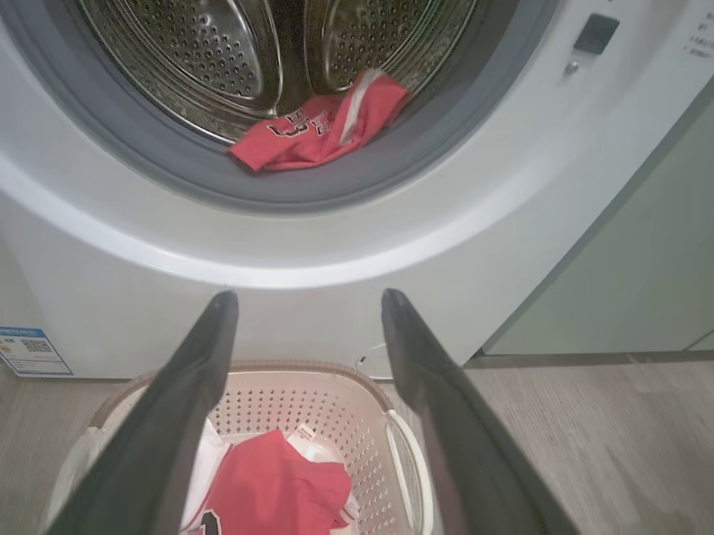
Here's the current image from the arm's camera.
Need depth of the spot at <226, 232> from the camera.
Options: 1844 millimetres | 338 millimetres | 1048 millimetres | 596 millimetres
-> 338 millimetres
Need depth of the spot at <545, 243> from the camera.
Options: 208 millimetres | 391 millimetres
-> 391 millimetres
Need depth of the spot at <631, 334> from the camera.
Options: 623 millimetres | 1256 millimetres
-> 623 millimetres
